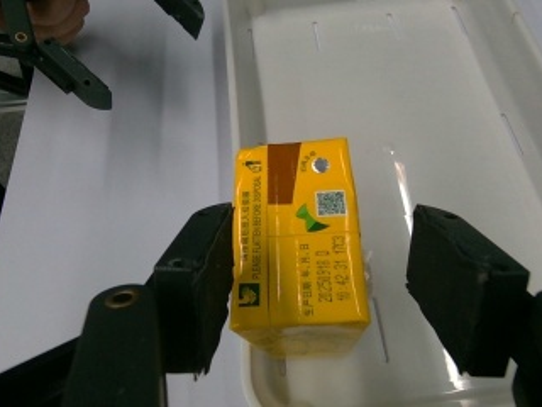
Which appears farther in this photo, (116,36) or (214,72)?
(116,36)

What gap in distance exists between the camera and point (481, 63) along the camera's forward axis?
0.276 meters

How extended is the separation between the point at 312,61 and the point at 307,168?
0.655 ft

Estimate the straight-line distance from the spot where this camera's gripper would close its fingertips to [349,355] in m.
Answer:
0.115

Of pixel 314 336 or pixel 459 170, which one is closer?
pixel 314 336

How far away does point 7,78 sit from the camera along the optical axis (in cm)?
107.1

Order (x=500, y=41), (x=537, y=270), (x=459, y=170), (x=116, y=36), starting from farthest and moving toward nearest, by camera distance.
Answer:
(x=116, y=36) → (x=500, y=41) → (x=459, y=170) → (x=537, y=270)

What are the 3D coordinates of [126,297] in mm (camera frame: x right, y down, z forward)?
(-26, 17, 68)

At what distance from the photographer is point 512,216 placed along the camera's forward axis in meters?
0.221

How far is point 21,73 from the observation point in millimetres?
1142

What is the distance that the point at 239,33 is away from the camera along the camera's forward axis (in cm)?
30.1

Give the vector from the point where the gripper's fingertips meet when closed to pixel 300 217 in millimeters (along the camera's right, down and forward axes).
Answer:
(-4, -2, 6)

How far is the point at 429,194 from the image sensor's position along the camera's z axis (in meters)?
0.233

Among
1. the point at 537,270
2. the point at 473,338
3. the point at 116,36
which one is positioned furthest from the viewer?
the point at 116,36

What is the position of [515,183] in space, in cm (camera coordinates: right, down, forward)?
(15.8, -1.3, 23.0)

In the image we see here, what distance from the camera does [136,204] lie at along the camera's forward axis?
254mm

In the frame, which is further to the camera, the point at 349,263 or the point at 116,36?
the point at 116,36

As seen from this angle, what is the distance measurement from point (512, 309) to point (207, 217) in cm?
6.7

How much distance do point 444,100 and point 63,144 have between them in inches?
11.21

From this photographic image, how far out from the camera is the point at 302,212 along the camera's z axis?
11.9 cm

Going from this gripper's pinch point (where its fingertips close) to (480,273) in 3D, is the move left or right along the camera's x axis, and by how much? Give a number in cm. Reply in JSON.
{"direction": "right", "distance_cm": 2.6}

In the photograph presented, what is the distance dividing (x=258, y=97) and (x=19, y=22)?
5.86 inches

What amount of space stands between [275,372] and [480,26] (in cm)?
29.8

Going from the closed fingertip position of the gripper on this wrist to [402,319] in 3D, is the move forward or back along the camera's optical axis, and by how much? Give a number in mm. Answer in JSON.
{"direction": "forward", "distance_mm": 89}

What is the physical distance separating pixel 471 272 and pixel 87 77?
209mm

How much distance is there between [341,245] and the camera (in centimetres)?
11.2

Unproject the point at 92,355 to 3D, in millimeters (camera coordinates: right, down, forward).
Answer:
(-26, 22, 55)
